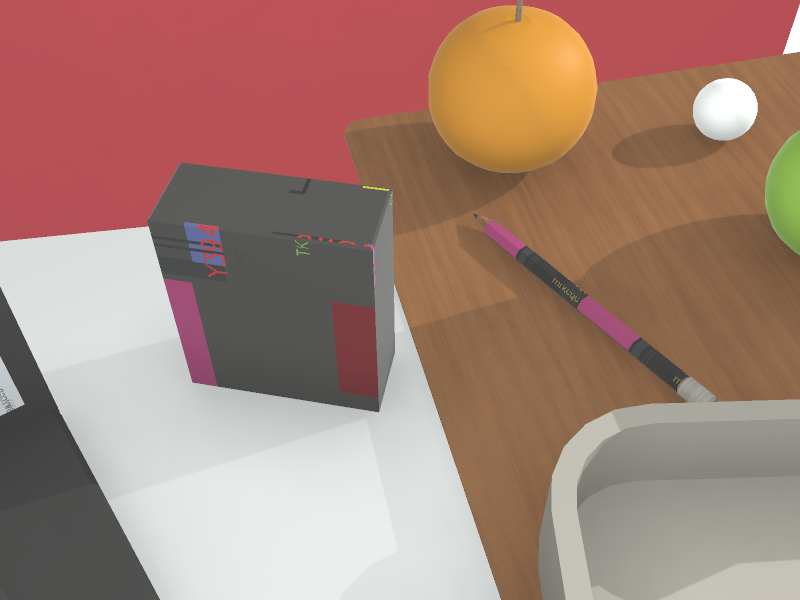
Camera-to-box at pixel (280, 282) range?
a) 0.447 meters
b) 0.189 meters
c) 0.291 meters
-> c
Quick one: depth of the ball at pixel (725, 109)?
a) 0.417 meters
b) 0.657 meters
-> a
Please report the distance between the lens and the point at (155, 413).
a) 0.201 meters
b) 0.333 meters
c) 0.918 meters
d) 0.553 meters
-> b
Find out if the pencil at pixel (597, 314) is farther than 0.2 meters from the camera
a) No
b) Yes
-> b
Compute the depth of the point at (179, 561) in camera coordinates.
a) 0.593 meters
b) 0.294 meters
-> b
